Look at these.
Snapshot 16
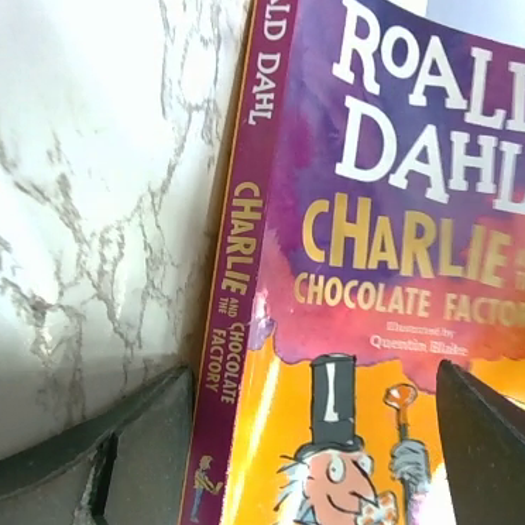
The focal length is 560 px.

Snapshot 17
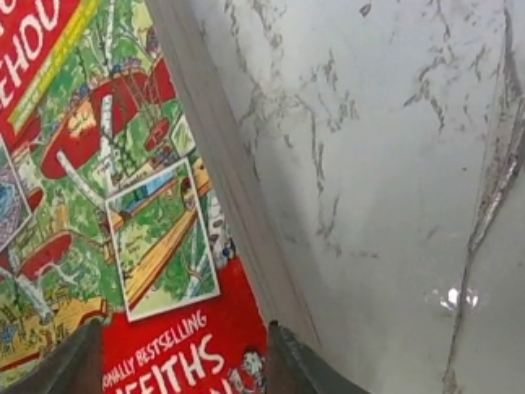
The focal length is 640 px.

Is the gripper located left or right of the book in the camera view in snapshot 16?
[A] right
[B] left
B
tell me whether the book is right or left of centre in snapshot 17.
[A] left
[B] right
A
